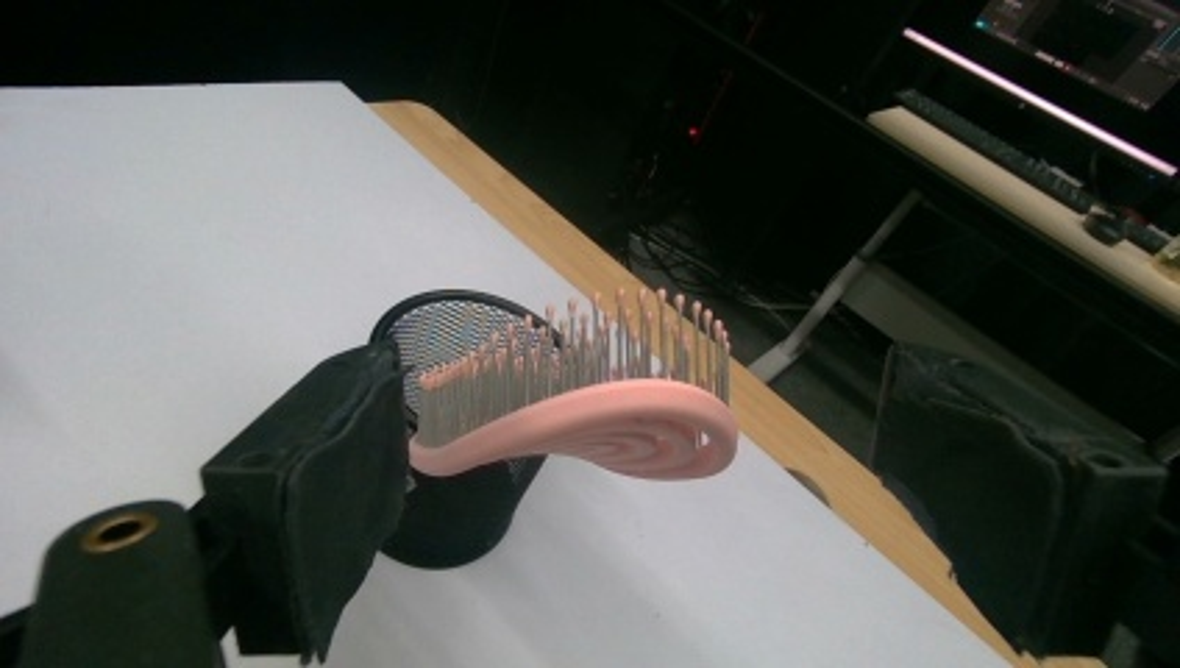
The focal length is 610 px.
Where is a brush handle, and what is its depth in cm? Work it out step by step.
Position in the image: (649, 427)
Edges: (477, 428), (736, 428)
Size in pixels = 736 - 477 = 259 px
Physical size ≈ 5.7 cm
Depth = focal length × physical size / size in pixels = 610 × 5.7 / 259 = 13.4 cm
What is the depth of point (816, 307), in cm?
164.5
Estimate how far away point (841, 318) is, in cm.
198.0
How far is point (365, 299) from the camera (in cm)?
38.7
